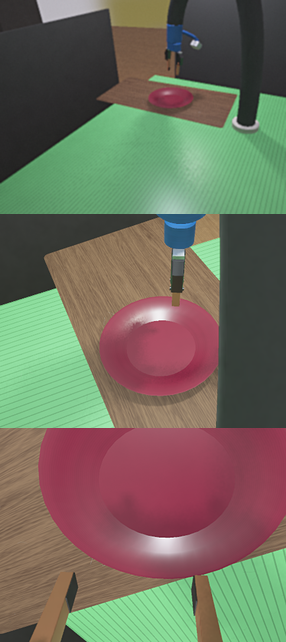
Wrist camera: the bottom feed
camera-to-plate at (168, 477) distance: 23.7 centimeters
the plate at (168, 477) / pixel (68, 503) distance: 8.8 centimeters
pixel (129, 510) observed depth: 26.4 centimeters
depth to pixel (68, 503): 24.9 centimeters
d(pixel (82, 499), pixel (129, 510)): 4.3 centimeters
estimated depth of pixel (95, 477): 24.1 centimeters
